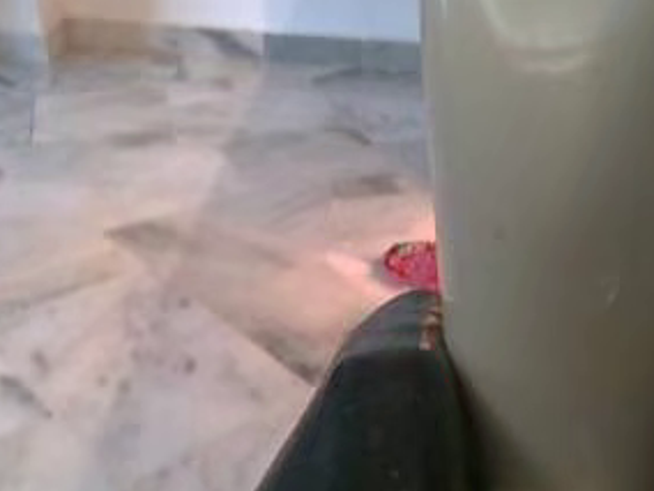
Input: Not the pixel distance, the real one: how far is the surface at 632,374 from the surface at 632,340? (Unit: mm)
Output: about 3 mm
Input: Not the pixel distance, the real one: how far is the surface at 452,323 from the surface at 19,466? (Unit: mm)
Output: about 1278 mm
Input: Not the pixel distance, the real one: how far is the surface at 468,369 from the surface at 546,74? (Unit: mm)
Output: about 23 mm
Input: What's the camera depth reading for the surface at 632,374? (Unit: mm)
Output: about 66 mm
